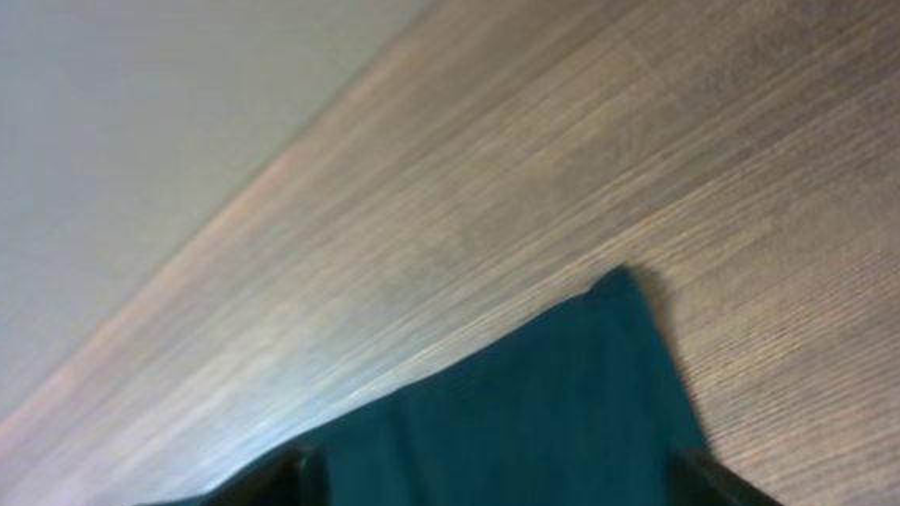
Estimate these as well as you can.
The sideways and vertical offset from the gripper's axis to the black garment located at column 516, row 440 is 0.4 in right and 4.0 in down.
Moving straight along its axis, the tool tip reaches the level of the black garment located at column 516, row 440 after 4.8 in.
